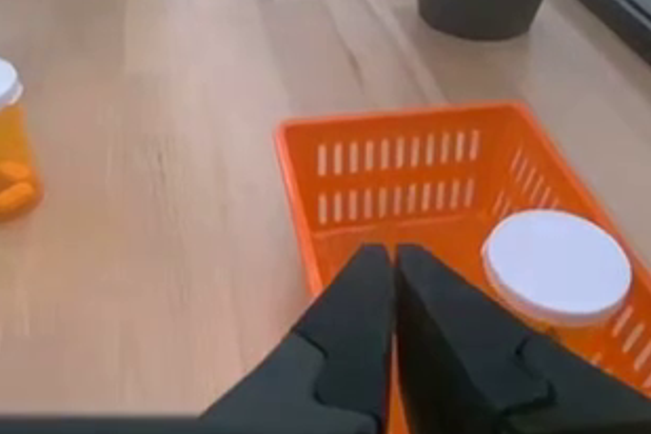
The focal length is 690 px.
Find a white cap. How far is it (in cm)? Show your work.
Location: (557, 266)
Edge pixels: (492, 234), (622, 299)
Size in the image = sqrt((622 - 492)^2 + (299 - 234)^2) = 145 px
Actual size ≈ 4.5 cm
Distance from the camera = focal length * actual size / size in the image = 690 * 4.5 / 145 = 21.4 cm
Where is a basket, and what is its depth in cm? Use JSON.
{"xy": [418, 175], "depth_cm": 31.4}
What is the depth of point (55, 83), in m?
0.41
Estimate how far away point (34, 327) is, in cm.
27.3
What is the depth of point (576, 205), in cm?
26.5
